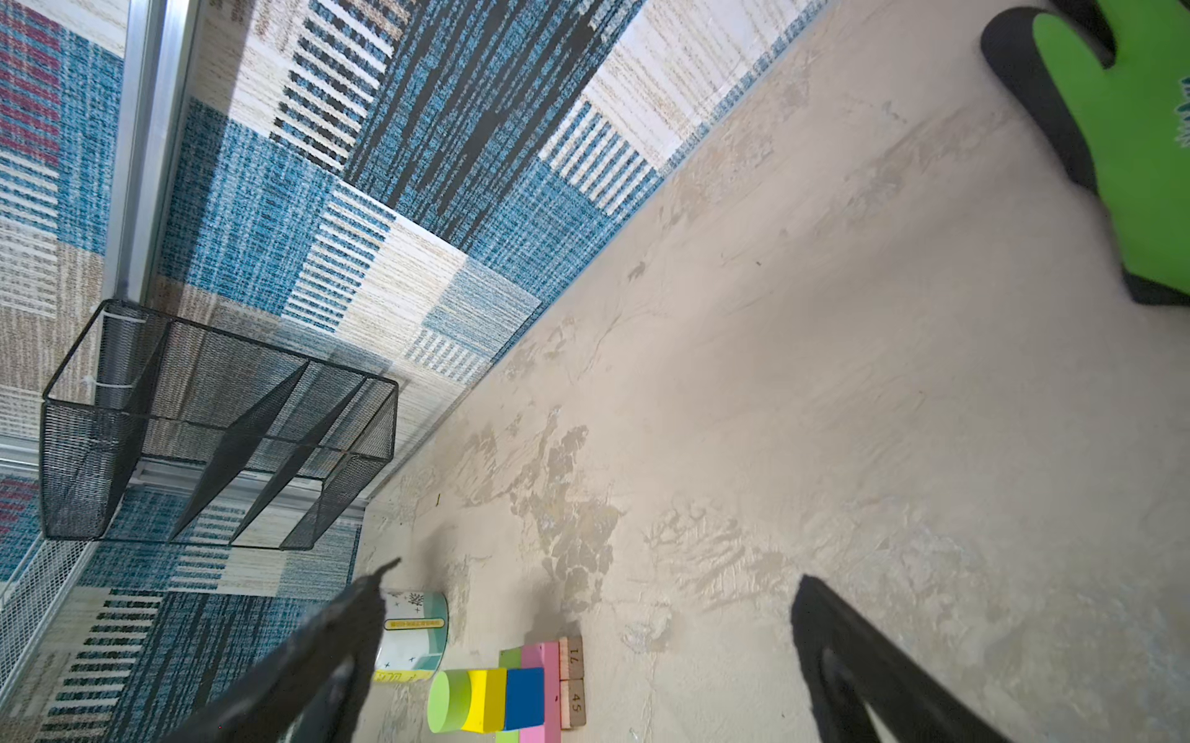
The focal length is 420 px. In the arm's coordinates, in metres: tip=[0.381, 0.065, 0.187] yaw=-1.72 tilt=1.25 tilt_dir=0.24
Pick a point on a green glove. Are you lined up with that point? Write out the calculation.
Green glove: at (1063, 68)
Spot straight below the gripper: (869, 636)
Gap right in the image ≈ 0.160 m
Gap up in the image ≈ 0.194 m
Image right, in the arm's axes = (cos(yaw), sin(yaw)) = (cos(-1.72), sin(-1.72)) = (-0.149, -0.989)
Image up, in the arm's axes = (-sin(yaw), cos(yaw)) = (0.989, -0.149)
Move = gap right · image right + gap up · image up = 0.160 · (-0.149, -0.989) + 0.194 · (0.989, -0.149) = (0.168, -0.187) m
Goal = tip + move = (0.381, 0.065) + (0.168, -0.187) = (0.549, -0.122) m
Distance to move = √(0.168² + (-0.187)²) = 0.251 m
Lined up (within 0.02 m)? 0.251 ≥ 0.02, so no
